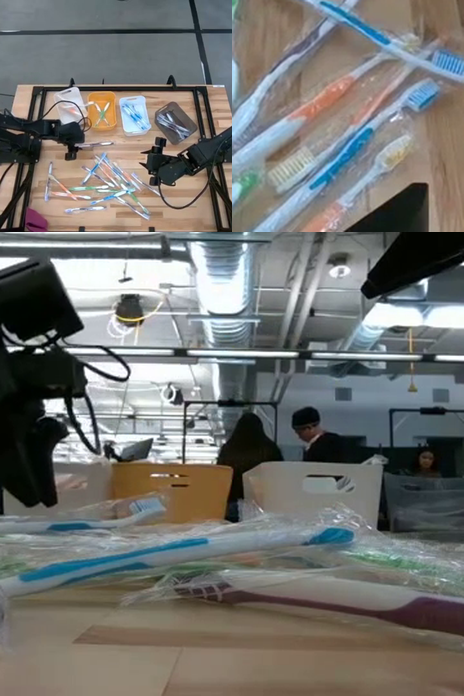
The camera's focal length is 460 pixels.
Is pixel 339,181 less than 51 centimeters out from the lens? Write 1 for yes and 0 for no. 1
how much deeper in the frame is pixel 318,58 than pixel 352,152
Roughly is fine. About 5 centimeters
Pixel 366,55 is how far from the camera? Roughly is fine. About 36 centimeters
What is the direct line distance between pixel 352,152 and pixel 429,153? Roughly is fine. About 6 centimeters
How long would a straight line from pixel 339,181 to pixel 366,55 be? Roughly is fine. About 11 centimeters
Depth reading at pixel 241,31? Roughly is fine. About 36 centimeters
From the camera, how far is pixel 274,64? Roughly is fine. About 35 centimeters
